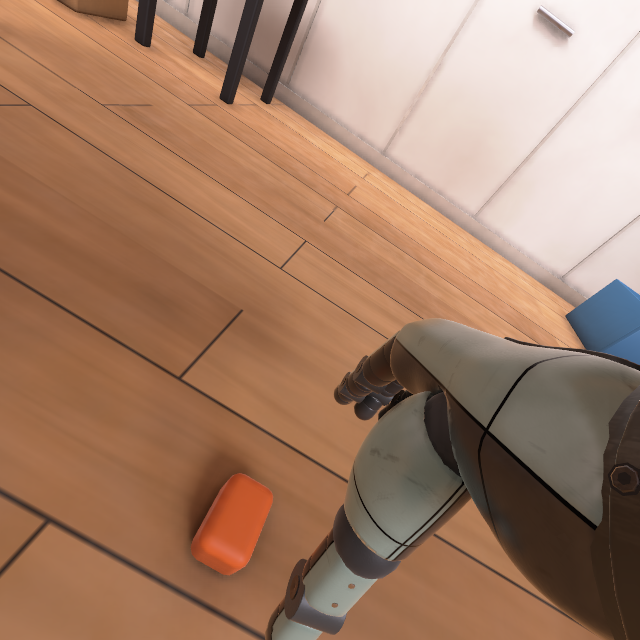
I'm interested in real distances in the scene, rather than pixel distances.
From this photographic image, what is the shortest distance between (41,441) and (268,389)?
17.2 centimetres

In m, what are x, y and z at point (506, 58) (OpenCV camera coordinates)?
(0.573, -0.804, 1.001)

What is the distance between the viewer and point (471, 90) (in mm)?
1064

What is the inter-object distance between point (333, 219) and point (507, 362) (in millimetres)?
670

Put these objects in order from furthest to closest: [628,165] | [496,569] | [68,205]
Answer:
[628,165] → [68,205] → [496,569]

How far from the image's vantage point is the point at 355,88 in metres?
1.147

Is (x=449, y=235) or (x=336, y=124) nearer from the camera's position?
(x=449, y=235)

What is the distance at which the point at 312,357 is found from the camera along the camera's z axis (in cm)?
38.5

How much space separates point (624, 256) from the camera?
1.193 meters

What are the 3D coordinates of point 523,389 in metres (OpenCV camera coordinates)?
(0.039, 0.013, 0.063)

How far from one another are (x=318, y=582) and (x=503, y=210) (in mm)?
1404

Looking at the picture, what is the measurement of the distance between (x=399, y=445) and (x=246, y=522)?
168 mm

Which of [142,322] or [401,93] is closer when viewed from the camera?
[142,322]

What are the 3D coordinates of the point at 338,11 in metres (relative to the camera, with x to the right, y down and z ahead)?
(0.060, -0.996, 1.051)

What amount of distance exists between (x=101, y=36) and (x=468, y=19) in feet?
3.316

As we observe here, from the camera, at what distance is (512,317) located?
847mm

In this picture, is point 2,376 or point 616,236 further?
point 616,236

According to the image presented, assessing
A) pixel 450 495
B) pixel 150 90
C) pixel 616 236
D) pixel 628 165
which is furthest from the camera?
pixel 616 236

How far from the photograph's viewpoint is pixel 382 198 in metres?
1.007

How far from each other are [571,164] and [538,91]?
0.859 feet

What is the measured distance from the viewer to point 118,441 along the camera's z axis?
0.232 meters

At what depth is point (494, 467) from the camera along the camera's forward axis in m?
0.060

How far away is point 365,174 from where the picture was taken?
1106 mm
